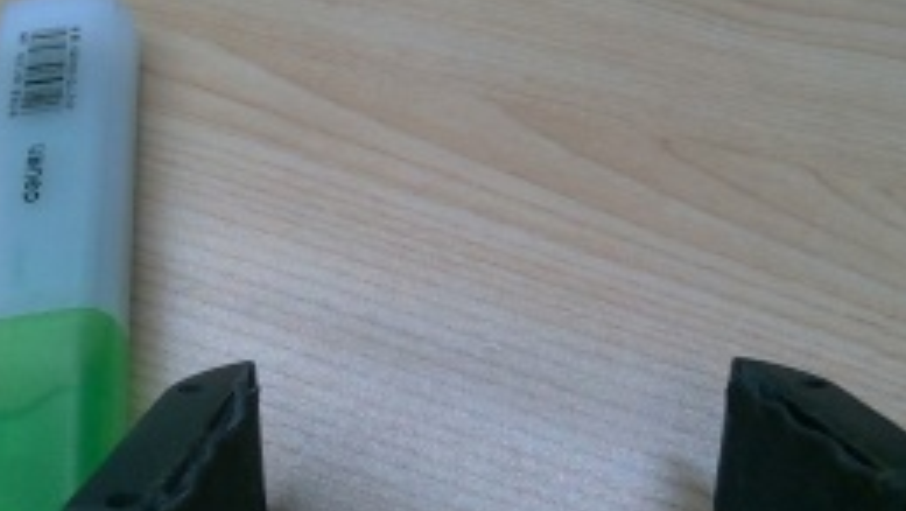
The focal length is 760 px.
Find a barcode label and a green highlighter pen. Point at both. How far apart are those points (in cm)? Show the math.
Barcode label: pixel (43, 92), depth ≈ 12.8 cm
Green highlighter pen: pixel (26, 400), depth ≈ 9.8 cm
Gap in the image plane ≈ 5.2 cm
Depth gap = 12.8 − 9.8 = 3.0 cm
Total distance = √(gap in the image plane² + depth gap²) = √(5.2² + 3.0²) = 6.0 cm
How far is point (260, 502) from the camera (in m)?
0.104
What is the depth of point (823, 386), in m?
0.081
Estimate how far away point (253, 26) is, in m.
0.161
